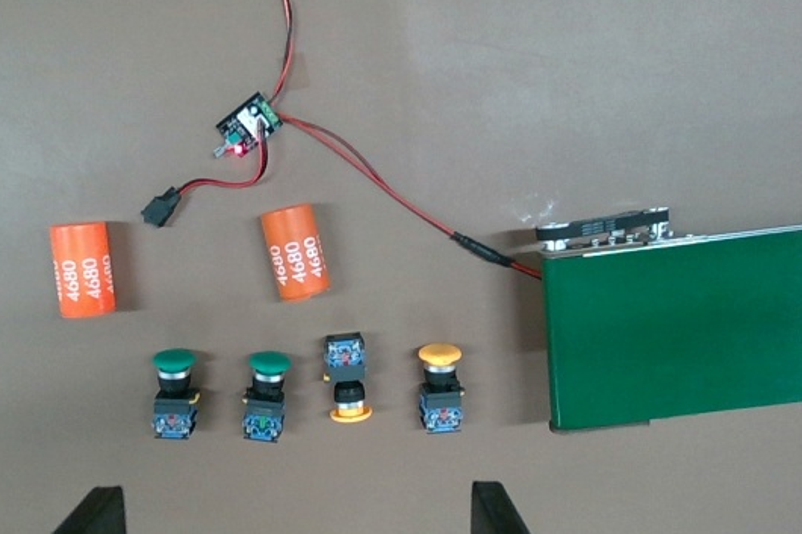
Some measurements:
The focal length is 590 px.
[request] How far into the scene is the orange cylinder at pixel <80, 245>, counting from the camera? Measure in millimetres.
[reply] About 502 mm from the camera.
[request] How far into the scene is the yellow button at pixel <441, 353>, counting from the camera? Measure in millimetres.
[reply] About 535 mm from the camera.
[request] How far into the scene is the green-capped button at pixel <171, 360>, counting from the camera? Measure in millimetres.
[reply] About 531 mm from the camera.
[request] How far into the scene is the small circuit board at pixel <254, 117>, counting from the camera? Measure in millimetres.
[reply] About 510 mm from the camera.
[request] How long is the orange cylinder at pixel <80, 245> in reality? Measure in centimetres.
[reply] I'd guess 8.0 cm.
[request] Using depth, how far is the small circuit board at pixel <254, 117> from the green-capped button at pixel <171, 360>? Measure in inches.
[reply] approx 9.1 in
